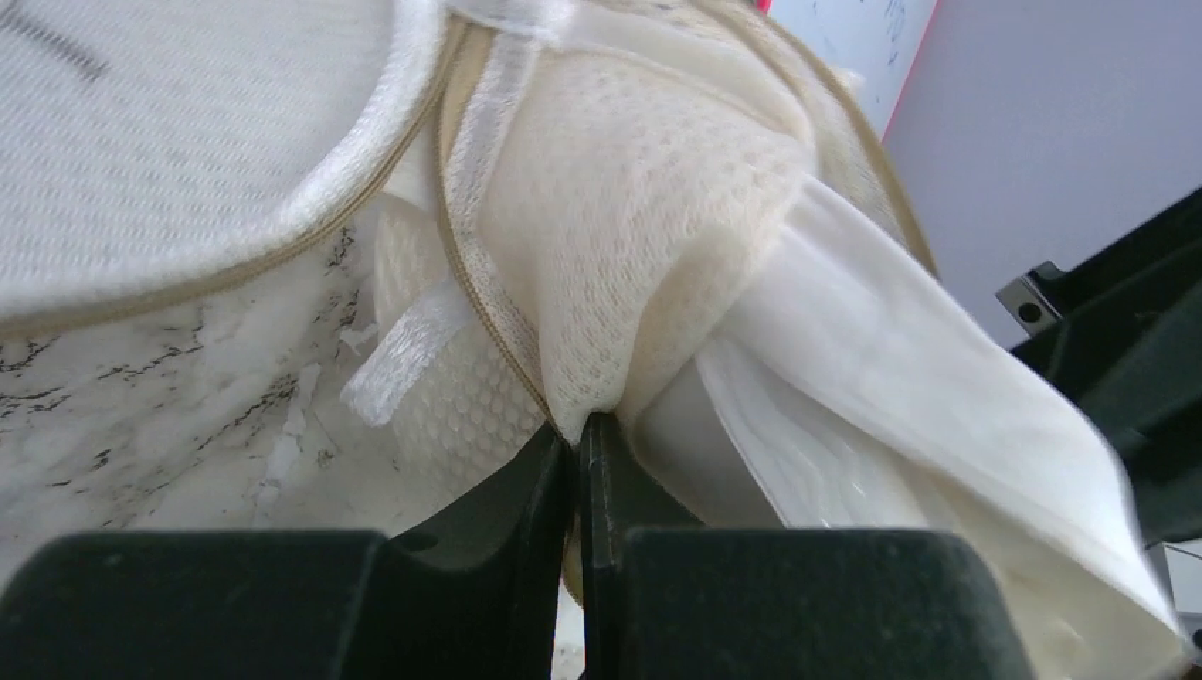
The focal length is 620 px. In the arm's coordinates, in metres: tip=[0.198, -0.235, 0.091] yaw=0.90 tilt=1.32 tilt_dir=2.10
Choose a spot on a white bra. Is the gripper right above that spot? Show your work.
White bra: at (878, 369)
Where the gripper would land: (576, 424)
Gap right in the image ≈ -0.013 m (measured in the arm's xy plane; from this camera angle, the point appears right of the landing spot)
Gap up in the image ≈ 0.002 m
Image right, in the arm's axes = (cos(yaw), sin(yaw)) = (cos(0.90), sin(0.90)) = (0.622, 0.783)
Image up, in the arm's axes = (-sin(yaw), cos(yaw)) = (-0.783, 0.622)
Move = gap right × image right + gap up × image up = -0.013 × (0.622, 0.783) + 0.002 × (-0.783, 0.622) = (-0.010, -0.009) m
New position = tip + move = (0.198, -0.235) + (-0.010, -0.009) = (0.188, -0.244) m
Length of the move = √((-0.010)² + (-0.009)²) = 0.013 m
Lined up (within 0.02 m)? 0.013 < 0.02, so yes
